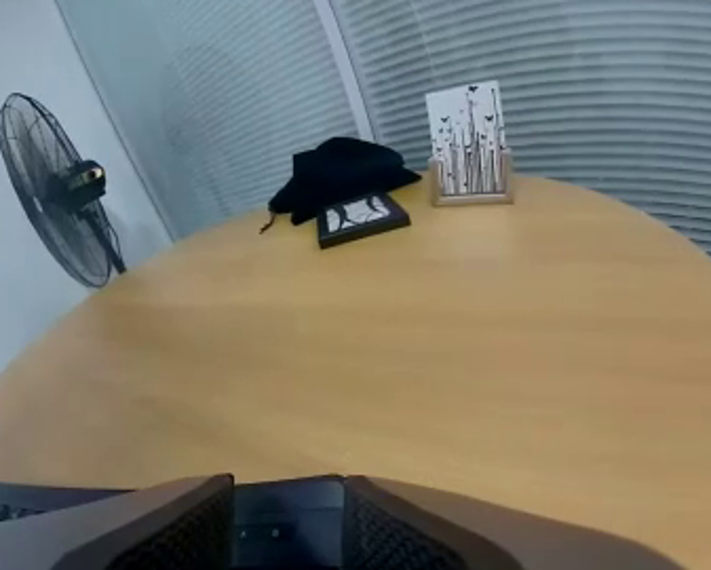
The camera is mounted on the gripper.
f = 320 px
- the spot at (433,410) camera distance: 15.9cm.
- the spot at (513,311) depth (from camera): 21.2cm.
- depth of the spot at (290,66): 67.7cm.
